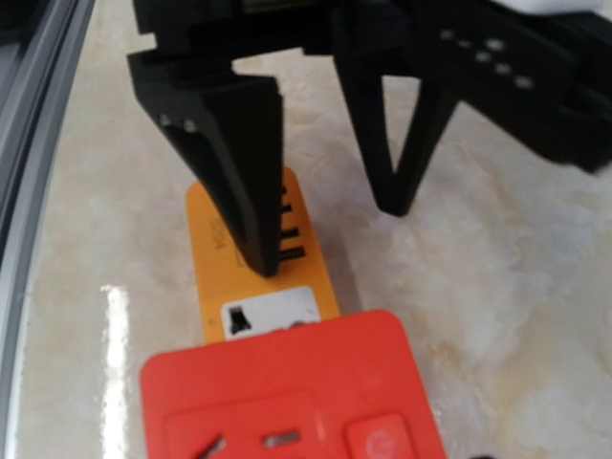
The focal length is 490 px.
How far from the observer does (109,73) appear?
0.297 metres

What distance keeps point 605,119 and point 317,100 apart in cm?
21.8

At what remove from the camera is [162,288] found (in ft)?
0.693

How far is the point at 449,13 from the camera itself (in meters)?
0.093

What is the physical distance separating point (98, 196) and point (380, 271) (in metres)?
0.146

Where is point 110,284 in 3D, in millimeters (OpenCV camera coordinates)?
(-86, 25, 212)

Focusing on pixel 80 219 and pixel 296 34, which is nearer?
pixel 296 34

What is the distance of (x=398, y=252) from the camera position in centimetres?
22.1

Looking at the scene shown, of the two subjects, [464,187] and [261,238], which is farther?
[464,187]

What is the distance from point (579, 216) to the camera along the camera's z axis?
23.2 cm

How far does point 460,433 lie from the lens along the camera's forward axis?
0.175 meters

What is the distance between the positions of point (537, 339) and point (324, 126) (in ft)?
0.507

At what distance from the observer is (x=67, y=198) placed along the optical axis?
24.0cm

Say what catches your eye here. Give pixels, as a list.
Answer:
- red plug (286, 392)

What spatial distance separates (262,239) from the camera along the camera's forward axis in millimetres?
155

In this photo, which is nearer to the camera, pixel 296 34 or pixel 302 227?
pixel 296 34

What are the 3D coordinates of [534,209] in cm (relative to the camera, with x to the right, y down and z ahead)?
(11.9, -1.0, 23.5)
